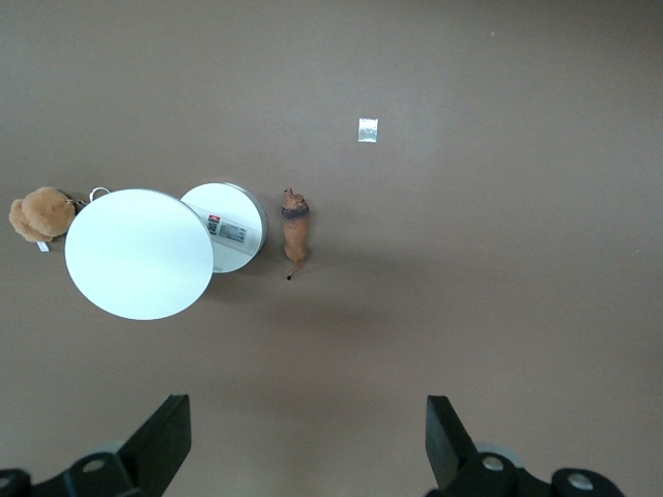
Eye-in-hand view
[request] Do you know how far the fingertips are from the white round stand seen at (139,256)? [cm]
[reply] 24.0
